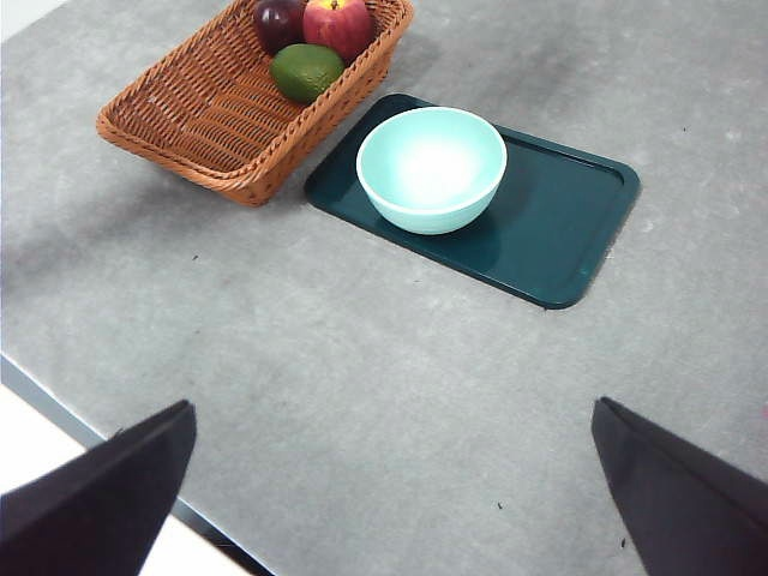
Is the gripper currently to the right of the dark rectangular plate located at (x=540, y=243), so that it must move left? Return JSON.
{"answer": false}

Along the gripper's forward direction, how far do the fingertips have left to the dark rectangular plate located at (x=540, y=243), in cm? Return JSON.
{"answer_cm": 32.2}

